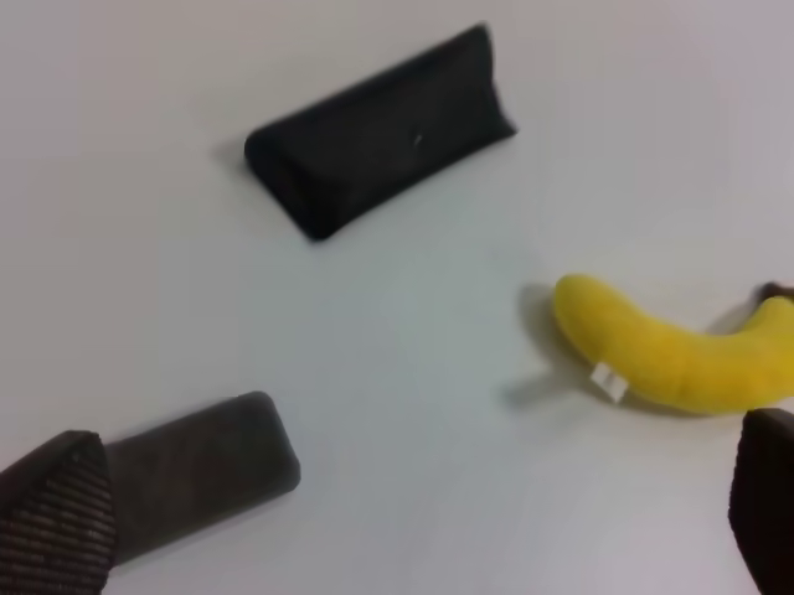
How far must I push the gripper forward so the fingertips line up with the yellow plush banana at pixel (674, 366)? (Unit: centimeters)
28.2 cm
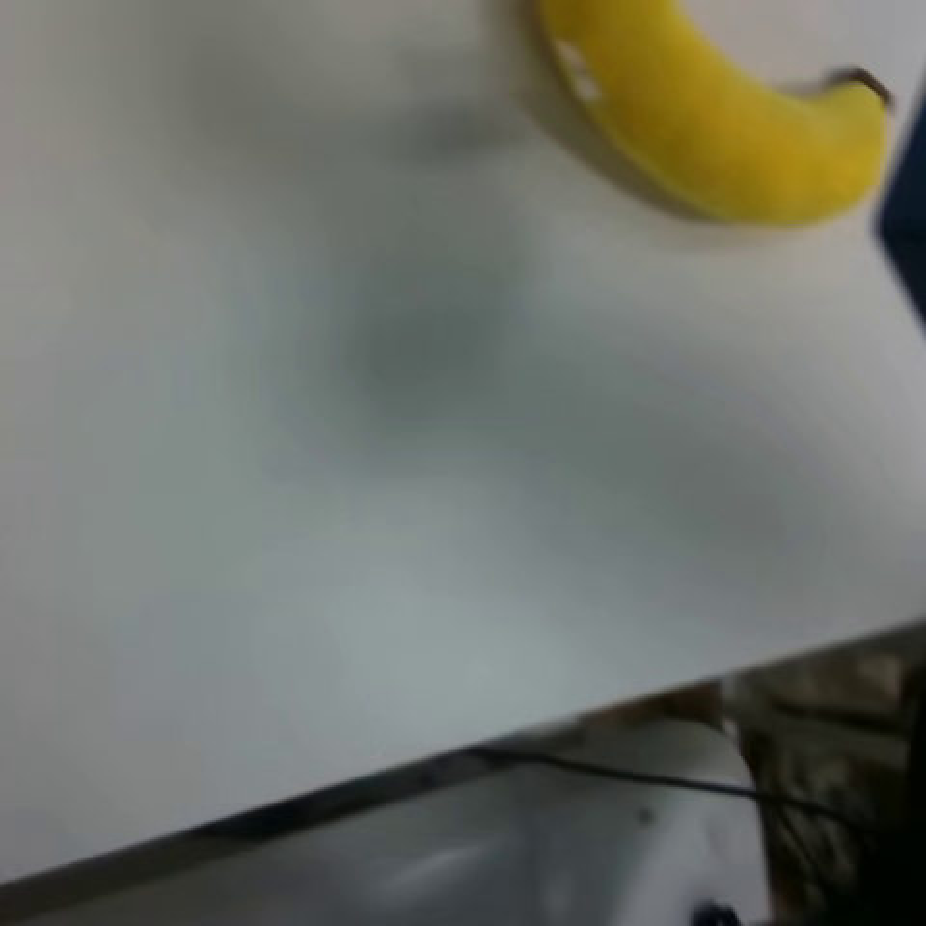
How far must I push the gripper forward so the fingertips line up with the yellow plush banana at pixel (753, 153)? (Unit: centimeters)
32.5 cm
